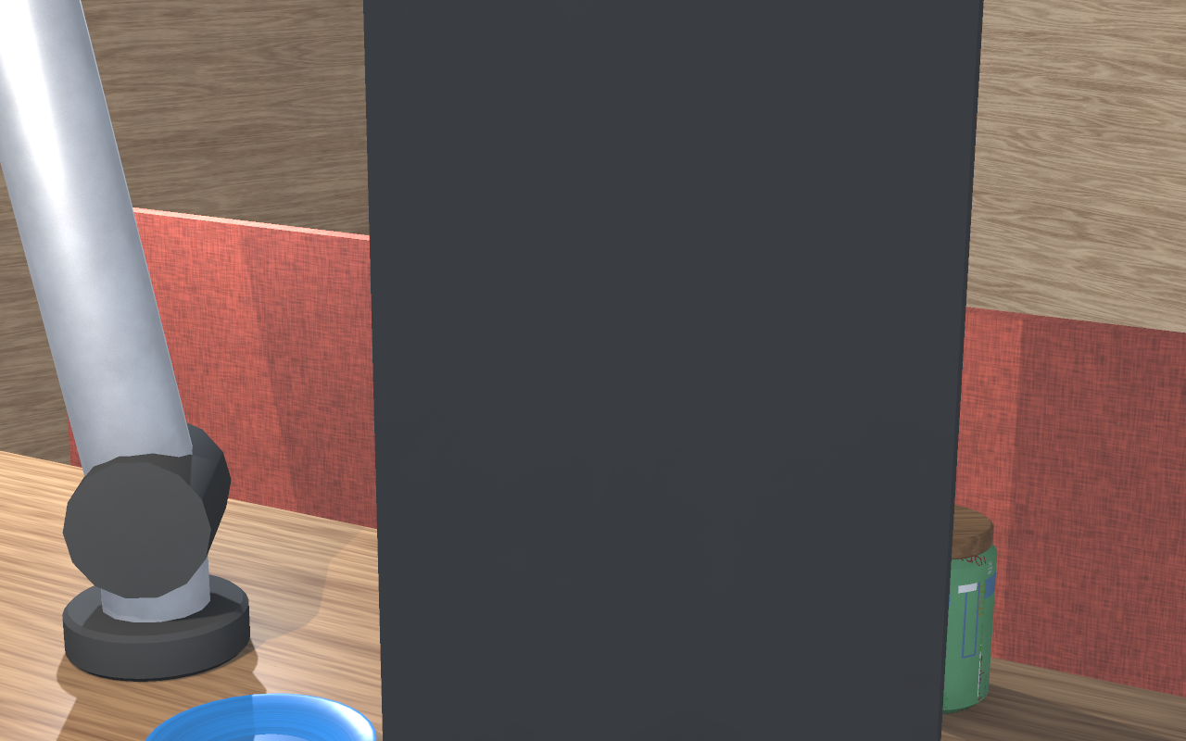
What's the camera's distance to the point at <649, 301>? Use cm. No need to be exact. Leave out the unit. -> 89
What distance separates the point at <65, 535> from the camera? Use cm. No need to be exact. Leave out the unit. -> 132
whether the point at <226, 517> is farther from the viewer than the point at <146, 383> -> Yes.
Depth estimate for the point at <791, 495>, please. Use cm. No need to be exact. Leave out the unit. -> 92
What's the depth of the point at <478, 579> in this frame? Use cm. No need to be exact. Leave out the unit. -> 93
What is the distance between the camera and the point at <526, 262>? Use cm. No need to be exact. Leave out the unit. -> 89
